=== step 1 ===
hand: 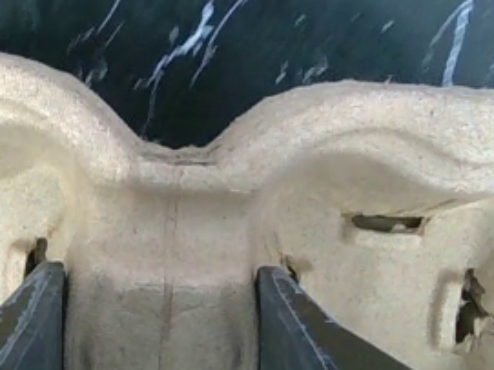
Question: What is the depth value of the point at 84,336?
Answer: 5.1 inches

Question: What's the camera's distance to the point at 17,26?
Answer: 8.7 inches

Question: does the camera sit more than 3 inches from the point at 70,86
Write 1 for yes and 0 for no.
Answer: 1

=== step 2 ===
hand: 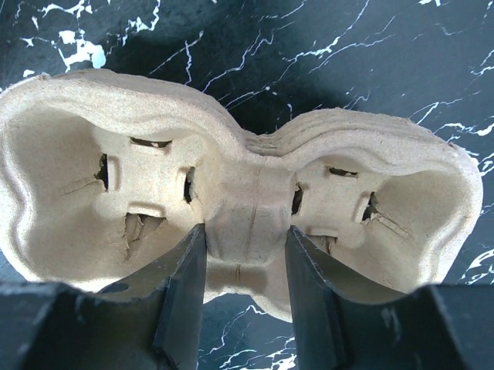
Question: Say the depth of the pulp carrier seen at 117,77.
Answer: 4.8 inches

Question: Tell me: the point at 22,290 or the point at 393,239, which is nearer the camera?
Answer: the point at 22,290

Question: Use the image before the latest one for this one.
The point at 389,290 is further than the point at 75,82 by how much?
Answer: 2.0 inches

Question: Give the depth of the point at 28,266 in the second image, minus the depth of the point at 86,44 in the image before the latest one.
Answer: -3.6 inches

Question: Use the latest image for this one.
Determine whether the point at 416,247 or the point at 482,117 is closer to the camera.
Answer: the point at 416,247

